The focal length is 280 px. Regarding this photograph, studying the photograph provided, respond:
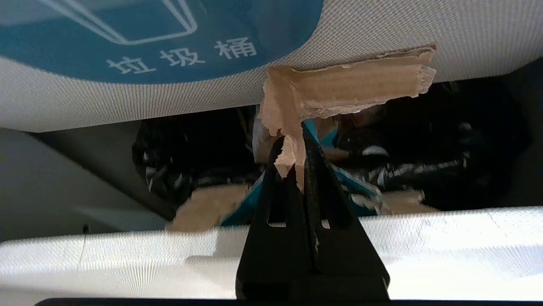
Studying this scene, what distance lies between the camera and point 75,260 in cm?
14.1

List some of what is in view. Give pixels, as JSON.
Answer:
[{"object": "scrap", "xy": [348, 91]}]

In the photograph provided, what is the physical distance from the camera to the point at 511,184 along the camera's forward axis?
0.239 metres

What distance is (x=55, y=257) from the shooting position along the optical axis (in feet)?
0.470

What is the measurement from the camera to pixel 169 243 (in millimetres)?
136

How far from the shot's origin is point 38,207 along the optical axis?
259 mm
